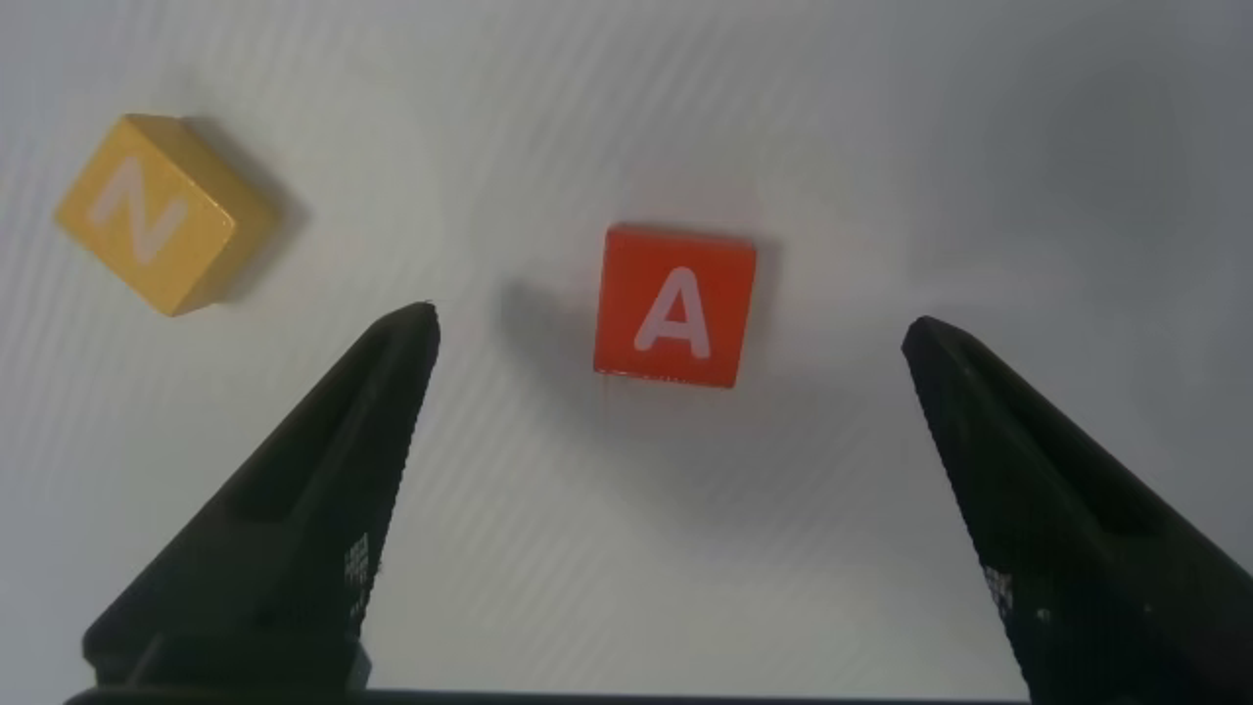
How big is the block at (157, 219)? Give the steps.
Real size ~ 3.2 cm
Opposite edges: (114, 270), (214, 154)
Size in pixels = sqrt((214 - 114)**2 + (270 - 154)**2) = 153 px
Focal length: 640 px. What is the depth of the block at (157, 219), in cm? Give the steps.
Depth = focal length * real size / size in pixels = 640 * 3.2 / 153 = 13.4 cm
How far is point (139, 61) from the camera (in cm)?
13.5
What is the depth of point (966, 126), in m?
0.130
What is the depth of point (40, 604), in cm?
17.9
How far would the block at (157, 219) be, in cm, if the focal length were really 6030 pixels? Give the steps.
Depth = focal length * real size / size in pixels = 6030 * 3.2 / 153 = 126.1 cm
